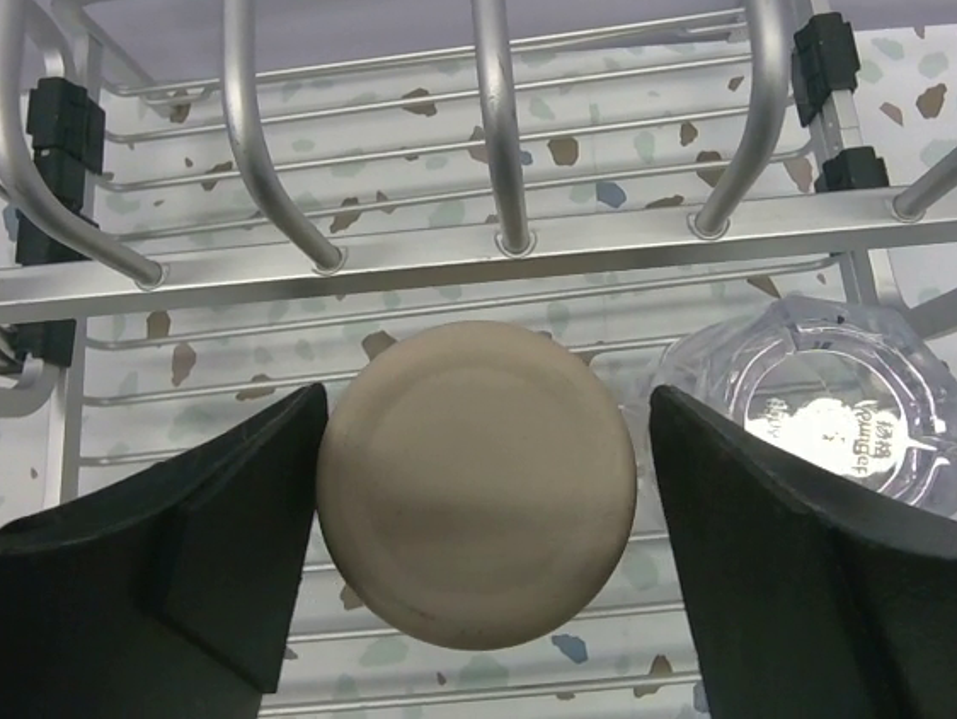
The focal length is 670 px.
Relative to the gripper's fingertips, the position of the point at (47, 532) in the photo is lower.
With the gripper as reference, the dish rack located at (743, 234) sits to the right.
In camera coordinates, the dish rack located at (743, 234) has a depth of 3.9 in.
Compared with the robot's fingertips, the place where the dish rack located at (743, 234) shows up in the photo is higher.
